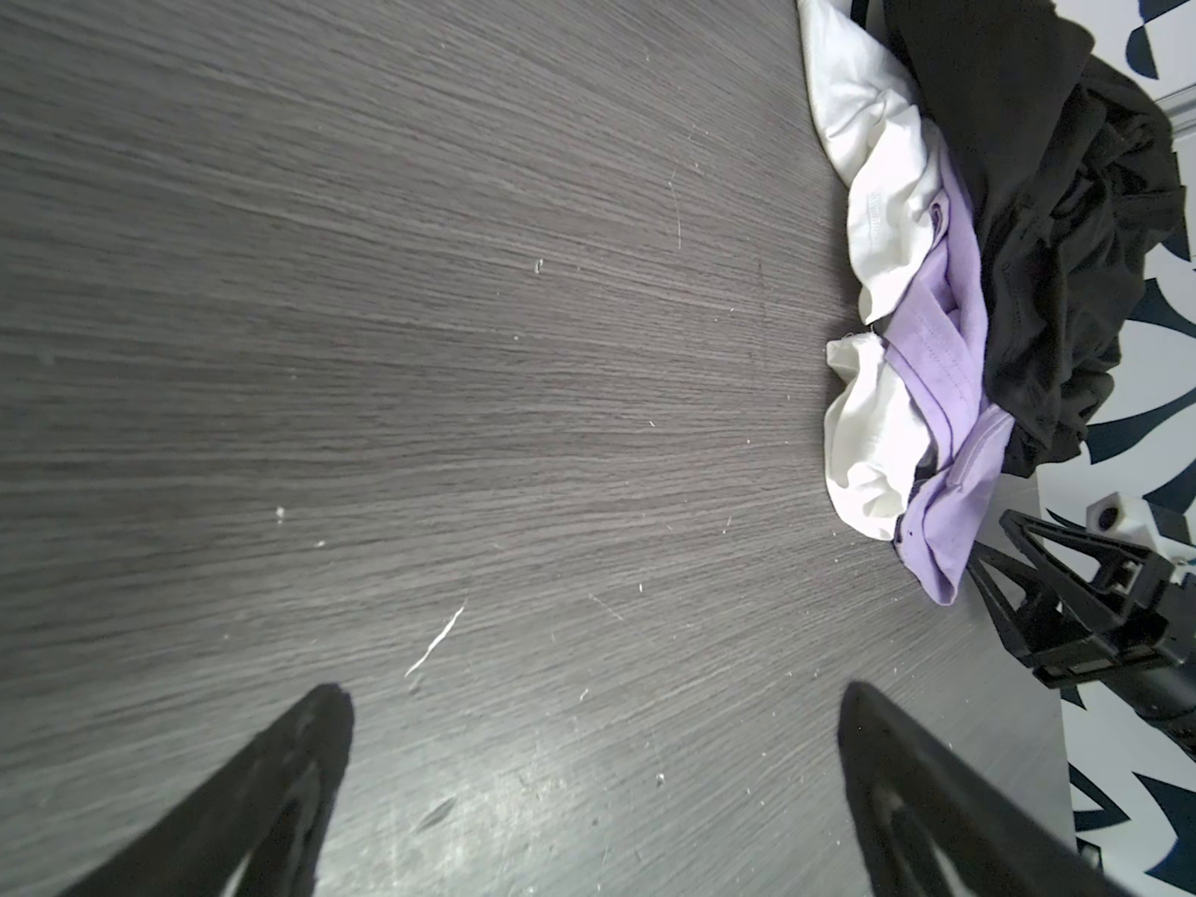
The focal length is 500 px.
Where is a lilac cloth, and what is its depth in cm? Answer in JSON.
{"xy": [935, 334], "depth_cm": 29.5}
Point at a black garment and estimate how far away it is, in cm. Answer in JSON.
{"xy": [1059, 138], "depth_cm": 31.2}
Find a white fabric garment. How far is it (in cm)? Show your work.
Position in the image: (875, 431)
Edges: (877, 335), (877, 539)
Size in the image = 539 - 335 = 204 px
True size ≈ 11.7 cm
Distance = focal length * true size / size in the image = 500 * 11.7 / 204 = 28.7 cm
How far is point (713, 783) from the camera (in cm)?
21.6
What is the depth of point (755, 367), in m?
0.256
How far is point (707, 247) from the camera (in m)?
0.240
